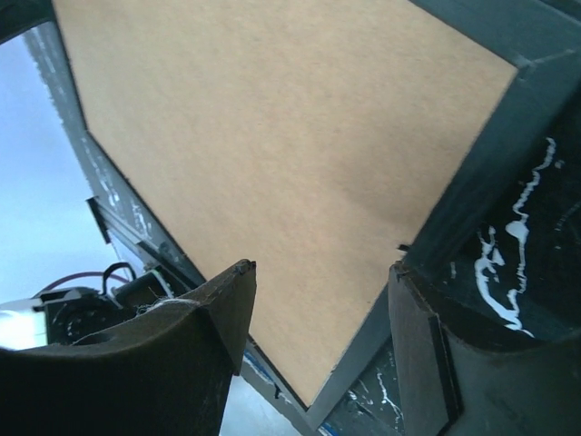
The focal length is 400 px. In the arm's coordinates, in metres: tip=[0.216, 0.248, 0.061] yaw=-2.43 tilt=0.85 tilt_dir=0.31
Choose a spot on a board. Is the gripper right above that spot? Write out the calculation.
Board: pixel (272, 135)
Where the gripper would land: (384, 229)
Offset right in the picture ≈ -0.072 m
Offset up in the picture ≈ 0.025 m
Picture right, in the arm's axes = (cos(yaw), sin(yaw)) = (cos(-2.43), sin(-2.43)) = (-0.757, -0.653)
Picture up, in the arm's axes = (-sin(yaw), cos(yaw)) = (0.653, -0.757)
Move = offset right * picture right + offset up * picture up = -0.072 * (-0.757, -0.653) + 0.025 * (0.653, -0.757) = (0.071, 0.028) m
Target = tip + move = (0.216, 0.248) + (0.071, 0.028) = (0.287, 0.276) m
Distance to move = sqrt(0.071^2 + 0.028^2) = 0.076 m
Lined up (within 0.02 m)? 0.076 >= 0.02, so no
